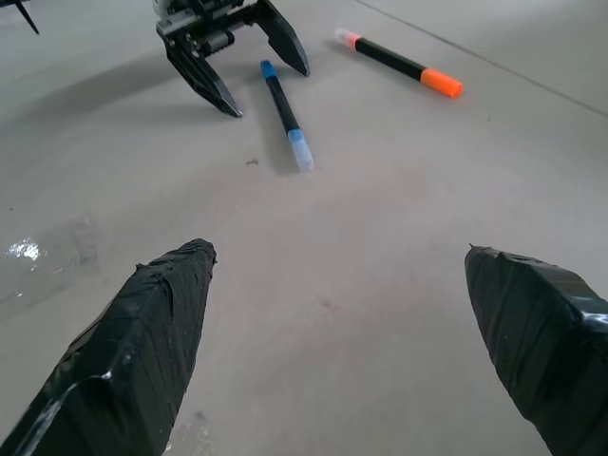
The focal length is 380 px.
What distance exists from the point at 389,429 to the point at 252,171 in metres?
0.17

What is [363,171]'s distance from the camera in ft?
0.76

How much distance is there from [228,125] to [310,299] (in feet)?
0.55

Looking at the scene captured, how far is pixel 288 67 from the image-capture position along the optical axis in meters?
0.33

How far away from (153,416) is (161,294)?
21mm

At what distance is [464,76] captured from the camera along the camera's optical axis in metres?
0.28

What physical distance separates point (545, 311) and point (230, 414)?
124 millimetres

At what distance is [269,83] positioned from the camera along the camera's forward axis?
301mm

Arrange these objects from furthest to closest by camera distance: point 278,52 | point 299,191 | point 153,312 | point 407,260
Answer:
point 278,52 → point 299,191 → point 407,260 → point 153,312

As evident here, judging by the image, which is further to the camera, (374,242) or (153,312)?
(374,242)

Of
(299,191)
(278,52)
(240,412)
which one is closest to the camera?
(240,412)

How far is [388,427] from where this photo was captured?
12.5cm

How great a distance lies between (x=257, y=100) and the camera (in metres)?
0.31

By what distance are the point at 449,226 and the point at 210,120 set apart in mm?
202

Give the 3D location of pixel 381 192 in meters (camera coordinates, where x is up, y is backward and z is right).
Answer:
(0.020, -0.218, 0.047)

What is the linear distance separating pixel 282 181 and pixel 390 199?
0.224ft

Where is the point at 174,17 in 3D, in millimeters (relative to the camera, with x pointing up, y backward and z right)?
(162, -286, -97)

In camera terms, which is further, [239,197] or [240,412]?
[239,197]

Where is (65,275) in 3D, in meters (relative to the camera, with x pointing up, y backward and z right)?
(-0.029, -0.219, -0.139)

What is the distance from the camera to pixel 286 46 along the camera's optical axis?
0.31 m

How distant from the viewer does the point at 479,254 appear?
3.68 inches

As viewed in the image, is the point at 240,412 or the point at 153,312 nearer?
the point at 153,312

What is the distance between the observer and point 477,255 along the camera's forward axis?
3.72 inches
